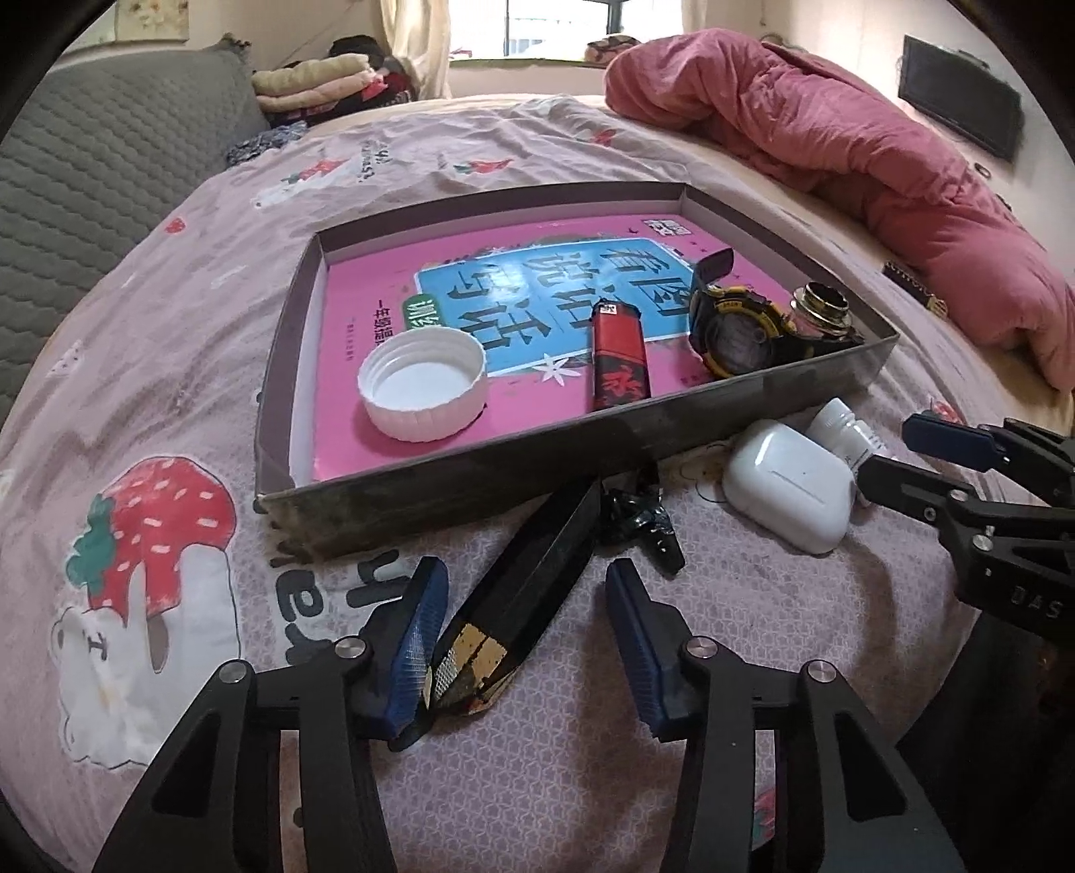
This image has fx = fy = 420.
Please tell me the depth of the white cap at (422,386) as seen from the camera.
The camera is 15.2 cm from the white cap at (422,386).

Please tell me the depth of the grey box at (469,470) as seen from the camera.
The camera is 11.6 cm from the grey box at (469,470).

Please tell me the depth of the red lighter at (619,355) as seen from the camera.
The camera is 16.0 cm from the red lighter at (619,355).

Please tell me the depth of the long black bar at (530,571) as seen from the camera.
The camera is 11.3 cm from the long black bar at (530,571).

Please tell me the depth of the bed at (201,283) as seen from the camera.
The camera is 25.0 cm from the bed at (201,283).

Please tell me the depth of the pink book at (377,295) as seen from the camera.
The camera is 21.5 cm from the pink book at (377,295).

